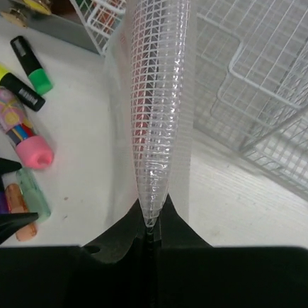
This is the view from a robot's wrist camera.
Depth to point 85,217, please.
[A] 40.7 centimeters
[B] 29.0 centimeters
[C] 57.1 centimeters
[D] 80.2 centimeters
[A] 40.7 centimeters

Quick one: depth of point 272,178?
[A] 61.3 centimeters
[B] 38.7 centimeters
[B] 38.7 centimeters

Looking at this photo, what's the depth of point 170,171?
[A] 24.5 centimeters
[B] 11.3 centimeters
[B] 11.3 centimeters

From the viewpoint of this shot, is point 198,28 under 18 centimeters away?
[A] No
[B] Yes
[A] No

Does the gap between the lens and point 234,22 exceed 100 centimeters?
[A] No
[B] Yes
[A] No

